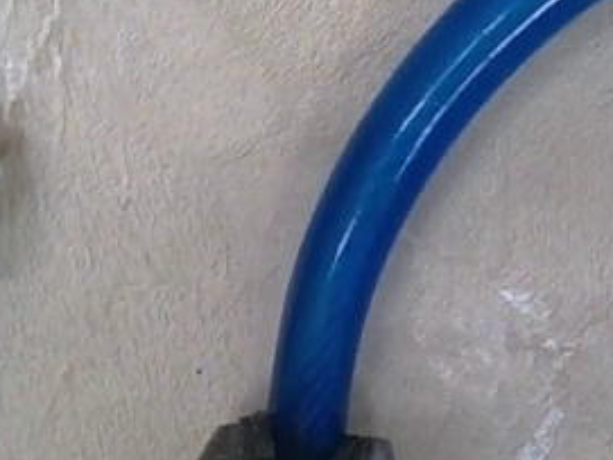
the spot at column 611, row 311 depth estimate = 14.7 cm
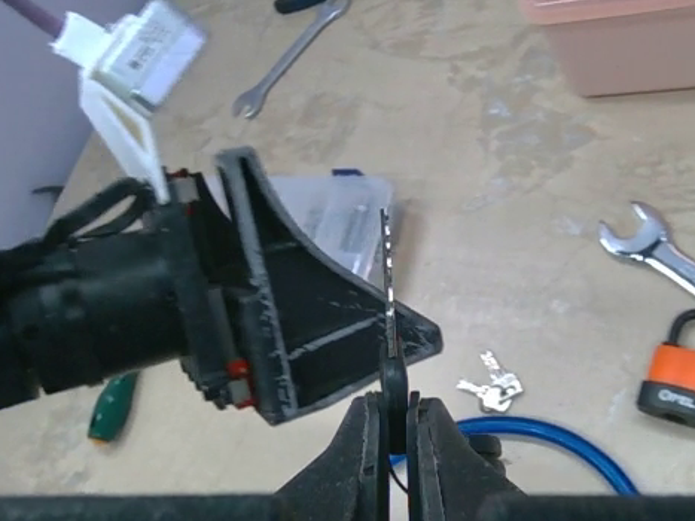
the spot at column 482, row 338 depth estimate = 45.8 cm
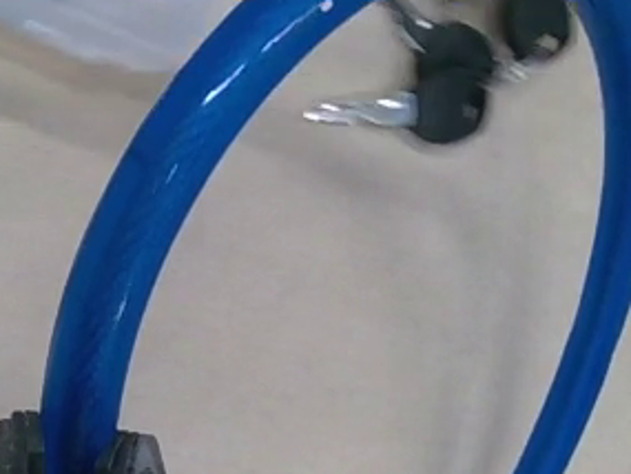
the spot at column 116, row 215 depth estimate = 13.2 cm
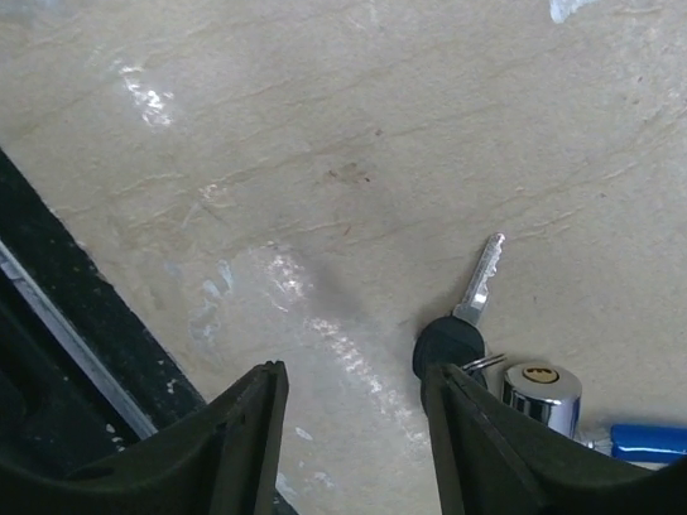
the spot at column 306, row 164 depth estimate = 18.0 cm
